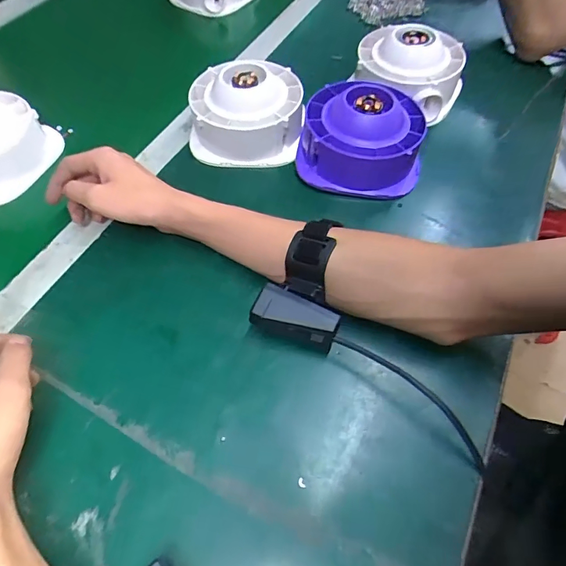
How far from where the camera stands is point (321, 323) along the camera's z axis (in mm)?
328

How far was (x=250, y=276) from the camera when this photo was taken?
0.397m

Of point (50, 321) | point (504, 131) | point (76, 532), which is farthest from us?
point (504, 131)

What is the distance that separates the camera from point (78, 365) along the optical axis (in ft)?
1.156

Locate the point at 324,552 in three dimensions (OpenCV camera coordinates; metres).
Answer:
(0.028, 0.180, 0.279)

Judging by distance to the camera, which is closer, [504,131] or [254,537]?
[254,537]

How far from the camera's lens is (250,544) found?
0.930ft

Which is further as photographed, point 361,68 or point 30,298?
point 361,68

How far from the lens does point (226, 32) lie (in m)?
0.722

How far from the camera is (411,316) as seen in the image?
1.072 ft

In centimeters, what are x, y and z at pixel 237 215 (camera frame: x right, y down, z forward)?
(-4.0, -6.0, 37.3)

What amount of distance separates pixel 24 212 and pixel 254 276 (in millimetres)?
306

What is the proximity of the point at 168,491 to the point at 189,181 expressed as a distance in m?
0.321

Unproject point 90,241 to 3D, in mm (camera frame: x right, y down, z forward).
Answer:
(-195, -42, 424)

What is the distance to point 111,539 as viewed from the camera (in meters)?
0.285

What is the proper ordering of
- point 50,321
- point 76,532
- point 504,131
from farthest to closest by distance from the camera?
point 504,131, point 50,321, point 76,532

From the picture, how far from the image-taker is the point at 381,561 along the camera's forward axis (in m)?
0.275

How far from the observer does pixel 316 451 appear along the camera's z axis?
0.313m

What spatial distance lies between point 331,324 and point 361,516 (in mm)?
136

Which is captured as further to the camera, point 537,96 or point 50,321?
point 537,96

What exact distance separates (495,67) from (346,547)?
0.599 metres

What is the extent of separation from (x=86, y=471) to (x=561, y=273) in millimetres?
356

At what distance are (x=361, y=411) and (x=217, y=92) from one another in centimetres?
36.5
